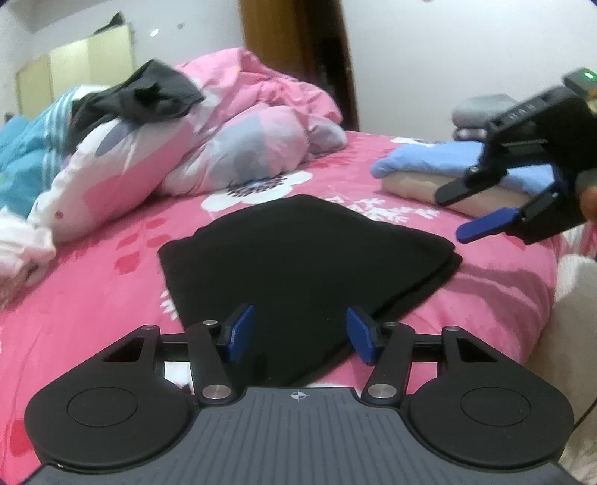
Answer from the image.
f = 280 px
distance from the folded black garment at column 299, row 254 to the pink floral bed at column 93, row 284 is roughly 293 mm
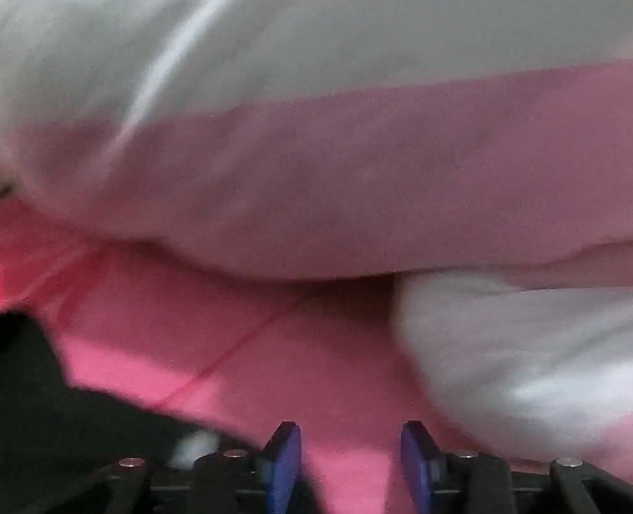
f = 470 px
distance from the spot at pixel column 160, row 511 to the spot at pixel column 13, row 344 is roughly 134 mm
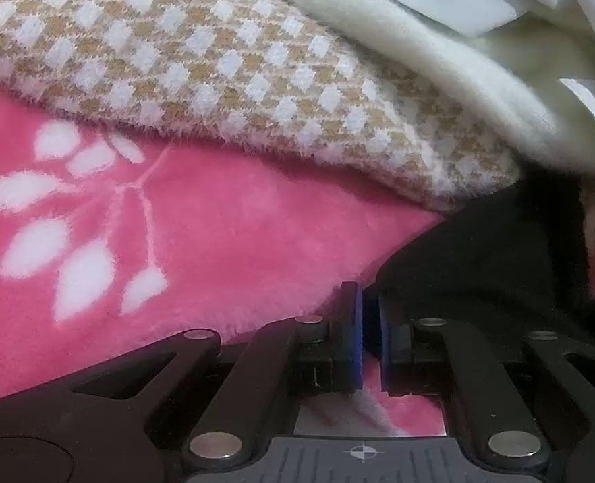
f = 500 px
distance from the spot at pixel column 466, row 378 to the spot at pixel column 276, row 38 is roughly 115 mm
